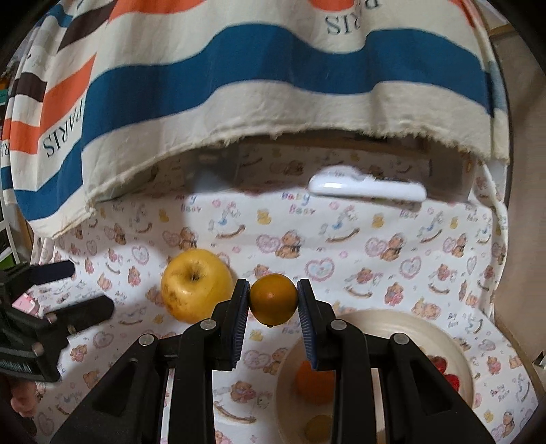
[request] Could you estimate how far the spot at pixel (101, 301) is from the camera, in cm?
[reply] 9.2
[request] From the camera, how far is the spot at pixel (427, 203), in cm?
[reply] 20.9
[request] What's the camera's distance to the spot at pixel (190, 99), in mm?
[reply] 171
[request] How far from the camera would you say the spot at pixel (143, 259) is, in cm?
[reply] 28.0
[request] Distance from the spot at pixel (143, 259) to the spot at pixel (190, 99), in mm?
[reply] 239
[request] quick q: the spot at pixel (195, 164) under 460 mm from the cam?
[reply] yes
